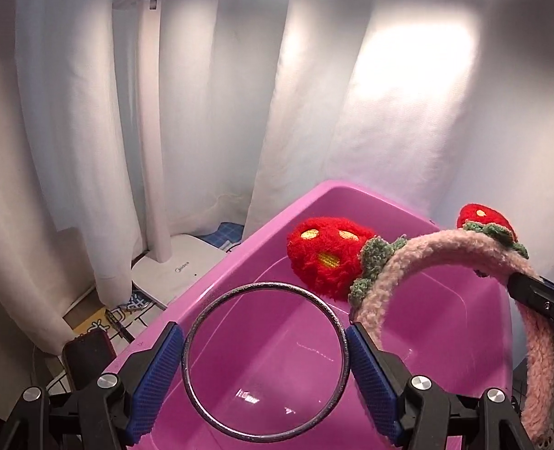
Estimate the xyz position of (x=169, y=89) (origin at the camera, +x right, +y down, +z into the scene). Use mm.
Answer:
(-123, -163, 285)

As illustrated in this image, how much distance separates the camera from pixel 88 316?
13.17 inches

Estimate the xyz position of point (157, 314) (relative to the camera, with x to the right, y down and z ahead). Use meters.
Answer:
(-0.173, 0.127, 0.364)

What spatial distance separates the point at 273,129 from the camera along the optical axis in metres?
0.347

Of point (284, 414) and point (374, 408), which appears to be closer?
point (374, 408)

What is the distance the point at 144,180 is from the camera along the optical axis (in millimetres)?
330

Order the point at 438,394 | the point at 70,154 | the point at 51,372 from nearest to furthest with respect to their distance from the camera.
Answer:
the point at 438,394 → the point at 70,154 → the point at 51,372

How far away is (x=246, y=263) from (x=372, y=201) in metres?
0.186

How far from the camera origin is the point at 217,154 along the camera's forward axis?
41.9cm

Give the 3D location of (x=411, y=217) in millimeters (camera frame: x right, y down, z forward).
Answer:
(160, -11, 307)

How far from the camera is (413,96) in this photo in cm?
24.3

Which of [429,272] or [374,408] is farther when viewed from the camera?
[429,272]

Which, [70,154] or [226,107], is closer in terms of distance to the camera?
[70,154]

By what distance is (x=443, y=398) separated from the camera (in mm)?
59

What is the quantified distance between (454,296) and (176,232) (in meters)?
0.437

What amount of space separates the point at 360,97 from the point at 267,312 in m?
0.261

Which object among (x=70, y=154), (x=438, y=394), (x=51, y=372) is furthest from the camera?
(x=51, y=372)

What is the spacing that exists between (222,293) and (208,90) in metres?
0.269

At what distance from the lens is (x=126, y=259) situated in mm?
334

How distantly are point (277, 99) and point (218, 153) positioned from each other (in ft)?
0.467

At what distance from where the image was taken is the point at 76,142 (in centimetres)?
21.1

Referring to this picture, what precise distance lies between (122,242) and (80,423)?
1.015ft

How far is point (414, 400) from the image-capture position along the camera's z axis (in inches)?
2.45
